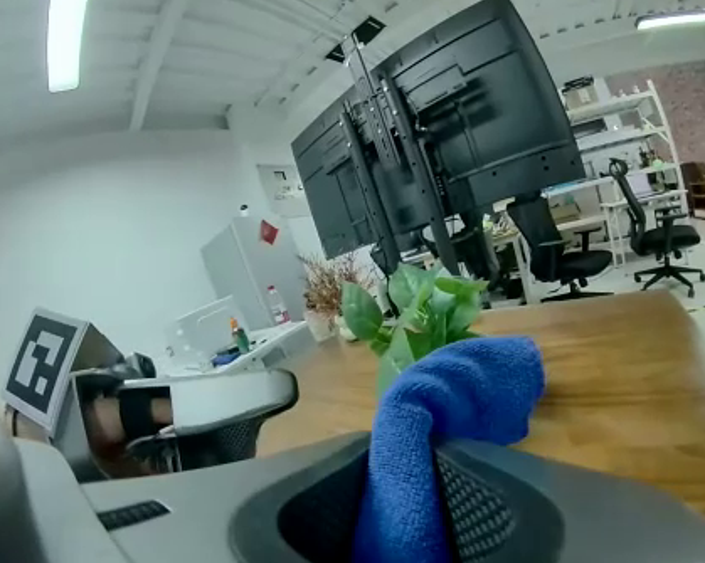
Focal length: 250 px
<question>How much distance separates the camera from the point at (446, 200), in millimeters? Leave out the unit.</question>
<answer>802</answer>
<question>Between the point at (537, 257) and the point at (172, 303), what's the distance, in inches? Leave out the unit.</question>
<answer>105.9</answer>
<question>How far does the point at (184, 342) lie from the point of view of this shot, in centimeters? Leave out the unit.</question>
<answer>103.6</answer>
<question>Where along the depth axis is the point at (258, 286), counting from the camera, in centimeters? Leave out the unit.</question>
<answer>168.9</answer>
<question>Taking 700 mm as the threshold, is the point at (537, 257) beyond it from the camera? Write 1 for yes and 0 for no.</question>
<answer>1</answer>
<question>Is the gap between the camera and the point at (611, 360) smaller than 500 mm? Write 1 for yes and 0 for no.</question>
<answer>1</answer>
